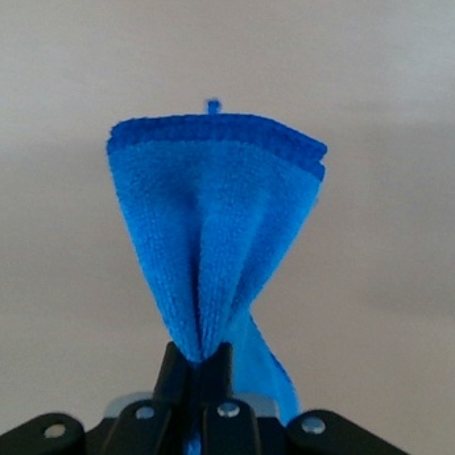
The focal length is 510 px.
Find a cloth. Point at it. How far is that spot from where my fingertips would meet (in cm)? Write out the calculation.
Where the fingertips would meet: pixel (199, 369), depth ≈ 16.4 cm
Cloth: pixel (216, 187), depth ≈ 15.2 cm
Ahead = object depth − fingertip depth = 15.2 − 16.4 = -1.2 cm
Right of the fingertips ≈ 0.6 cm
Down from the fingertips ≈ -5.9 cm
Straight-line distance = √(ahead² + right² + down²) = √((-1.2)² + 0.6² + (-5.9)²) = 6.1 cm
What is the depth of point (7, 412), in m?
0.485
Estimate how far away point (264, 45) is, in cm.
39.2
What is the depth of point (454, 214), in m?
0.377
